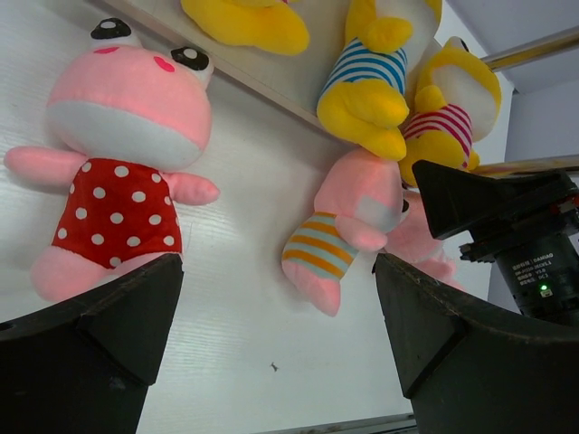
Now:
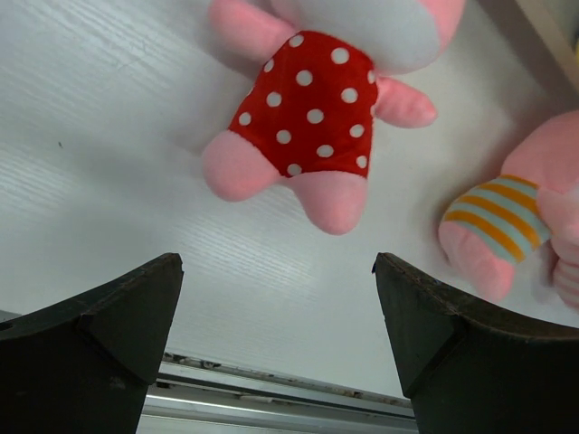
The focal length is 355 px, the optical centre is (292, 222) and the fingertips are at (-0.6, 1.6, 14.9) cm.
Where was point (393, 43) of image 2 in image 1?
[157, 155]
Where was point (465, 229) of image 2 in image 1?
[294, 263]
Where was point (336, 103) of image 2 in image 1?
[129, 204]
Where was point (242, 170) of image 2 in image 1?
[68, 276]
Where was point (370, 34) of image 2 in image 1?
[137, 153]
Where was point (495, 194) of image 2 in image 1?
[308, 230]
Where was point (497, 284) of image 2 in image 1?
[327, 298]
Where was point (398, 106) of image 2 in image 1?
[187, 192]
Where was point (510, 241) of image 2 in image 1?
[326, 263]
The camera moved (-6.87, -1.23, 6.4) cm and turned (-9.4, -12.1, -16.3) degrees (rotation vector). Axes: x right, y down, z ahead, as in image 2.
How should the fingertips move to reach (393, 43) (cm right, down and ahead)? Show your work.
Same point in image 1: (157, 155)
Lens distortion: small
With the camera's turn undone = (157, 155) rotated by (9.4, 12.1, 16.3) degrees = (264, 72)
Parallax in x = 264 − 393 = -129 px
Pixels from centre = 264 − 292 = -28 px
Depth = (focal length × move right − pixels from centre × move ahead) / parallax = (355 × (-6.87) − (-28) × 6.4) / (-129) = (-2438.85 − (-179.2)) / (-129) = -2259.65 / (-129) = 17.5 cm
Right of the camera = (x − centre x) × depth / focal length = (393 − 292) × 17.5 / 355 = 5.0 cm
Down from the camera = (y − centre y) × depth / focal length = (43 − 222) × 17.5 / 355 = -8.8 cm
Offset = (right, down, depth) − fingertips = (5.0, -8.8, 17.5) − (-0.6, 1.6, 14.9) = (5.6, -10.4, 2.6) cm
Is that point where the fingertips would close? no
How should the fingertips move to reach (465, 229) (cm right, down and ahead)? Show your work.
Same point in image 1: (294, 263)
Lens distortion: small
With the camera's turn undone = (294, 263) rotated by (9.4, 12.1, 16.3) degrees = (366, 215)
Parallax in x = 366 − 465 = -99 px
Pixels from centre = 366 − 292 = 74 px
Depth = (focal length × move right − pixels from centre × move ahead) / parallax = (355 × (-6.87) − 74 × 6.4) / (-99) = (-2438.85 − 473.6) / (-99) = -2912.45 / (-99) = 29.4 cm
Right of the camera ≈ 14.5 cm
Down from the camera ≈ 0.6 cm
Offset = (right, down, depth) − fingertips = (14.5, 0.6, 29.4) − (-0.6, 1.6, 14.9) = (15.1, -1.0, 14.5) cm
Is that point where the fingertips would close? no
